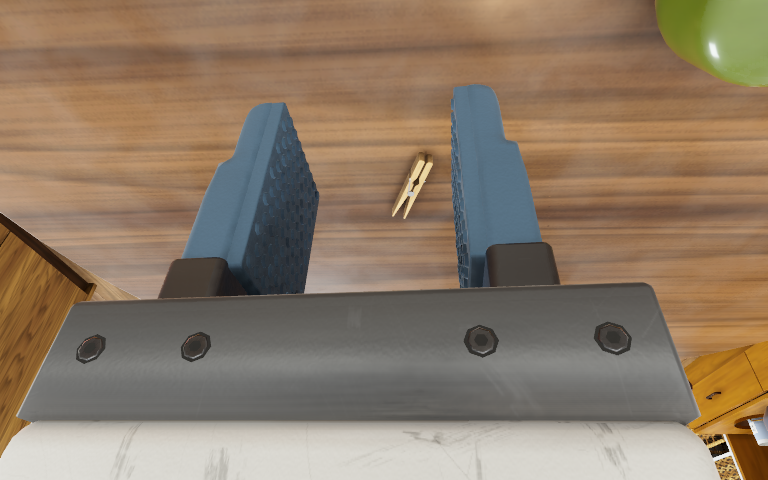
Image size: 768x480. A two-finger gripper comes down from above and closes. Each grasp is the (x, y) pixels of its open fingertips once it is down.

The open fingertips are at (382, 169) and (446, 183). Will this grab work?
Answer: Yes

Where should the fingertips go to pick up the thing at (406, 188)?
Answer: [[391, 179], [430, 188]]

